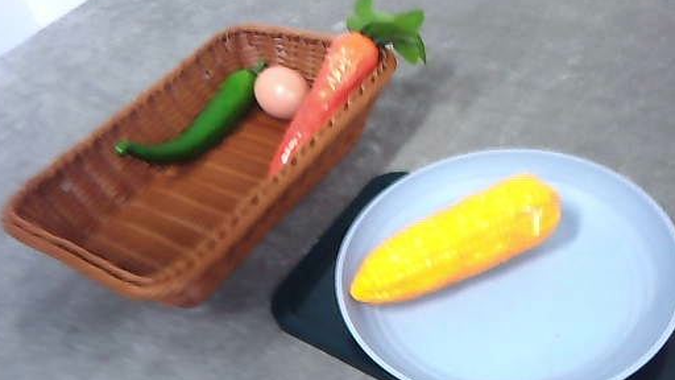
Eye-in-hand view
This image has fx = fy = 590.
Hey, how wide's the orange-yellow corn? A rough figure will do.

4 centimetres

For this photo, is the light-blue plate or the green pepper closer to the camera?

the light-blue plate

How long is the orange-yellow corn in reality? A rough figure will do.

14 centimetres

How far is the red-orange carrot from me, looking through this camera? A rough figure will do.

45 centimetres

